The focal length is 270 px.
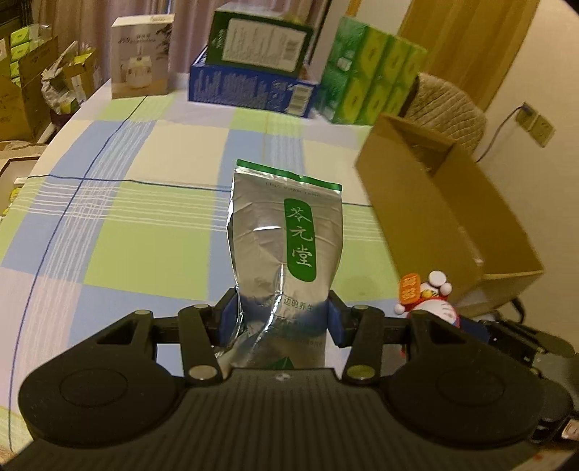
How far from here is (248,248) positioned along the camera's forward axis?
5.67 inches

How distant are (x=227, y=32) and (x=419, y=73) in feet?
1.89

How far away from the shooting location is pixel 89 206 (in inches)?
12.08

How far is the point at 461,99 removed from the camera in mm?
703

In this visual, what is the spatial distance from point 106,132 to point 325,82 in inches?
19.74

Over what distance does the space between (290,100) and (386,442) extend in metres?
0.62

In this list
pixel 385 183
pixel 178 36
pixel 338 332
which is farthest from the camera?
pixel 178 36

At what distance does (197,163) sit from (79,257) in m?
0.23

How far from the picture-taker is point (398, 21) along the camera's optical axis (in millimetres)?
571

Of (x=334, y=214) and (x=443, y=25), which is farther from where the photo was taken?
(x=443, y=25)

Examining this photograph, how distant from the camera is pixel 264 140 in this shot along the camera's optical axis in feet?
1.63

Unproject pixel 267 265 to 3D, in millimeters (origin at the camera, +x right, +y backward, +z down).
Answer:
(-8, -137, 18)

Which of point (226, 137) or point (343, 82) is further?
point (343, 82)

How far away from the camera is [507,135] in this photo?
2.280 ft

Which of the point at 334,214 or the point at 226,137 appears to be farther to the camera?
the point at 226,137

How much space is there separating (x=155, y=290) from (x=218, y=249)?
92 millimetres

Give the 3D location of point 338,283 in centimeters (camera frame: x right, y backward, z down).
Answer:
(7.0, -33.5, 6.8)

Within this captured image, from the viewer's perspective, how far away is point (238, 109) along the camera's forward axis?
55.0 cm

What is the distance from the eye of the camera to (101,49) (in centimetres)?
104.2

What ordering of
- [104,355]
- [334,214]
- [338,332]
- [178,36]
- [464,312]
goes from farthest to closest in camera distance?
1. [178,36]
2. [464,312]
3. [334,214]
4. [338,332]
5. [104,355]

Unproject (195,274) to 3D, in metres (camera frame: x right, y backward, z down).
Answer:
(-0.099, -0.295, 0.050)

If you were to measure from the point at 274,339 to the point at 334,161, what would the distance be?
445 millimetres

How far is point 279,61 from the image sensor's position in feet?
1.58
